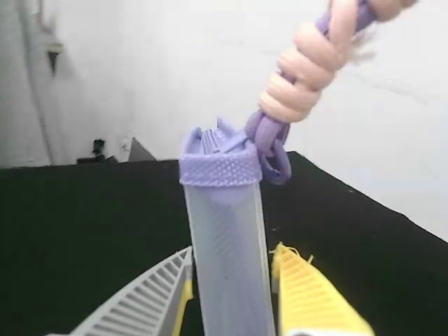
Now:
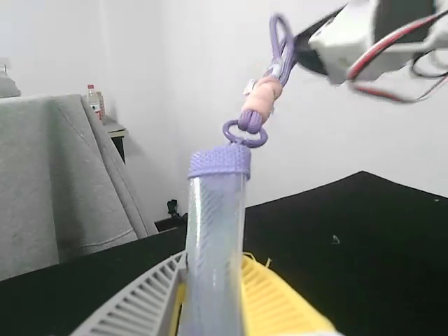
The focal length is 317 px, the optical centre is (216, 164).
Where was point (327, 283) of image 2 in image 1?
hidden
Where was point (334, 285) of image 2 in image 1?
hidden
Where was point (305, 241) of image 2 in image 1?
hidden
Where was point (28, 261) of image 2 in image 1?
out of view
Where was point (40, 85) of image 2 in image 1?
out of view
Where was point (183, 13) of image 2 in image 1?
out of view
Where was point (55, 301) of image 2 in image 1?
out of view
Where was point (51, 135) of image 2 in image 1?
out of view
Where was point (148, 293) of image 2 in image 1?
on the gripper
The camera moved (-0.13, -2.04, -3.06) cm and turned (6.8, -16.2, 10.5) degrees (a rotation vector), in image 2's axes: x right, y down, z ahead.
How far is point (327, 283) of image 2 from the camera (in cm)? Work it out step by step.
In image 1: hidden, so can't triangulate
Depth ~ 39.2 cm
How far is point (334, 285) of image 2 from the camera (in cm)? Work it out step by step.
In image 1: hidden, so can't triangulate
Depth ~ 38.6 cm
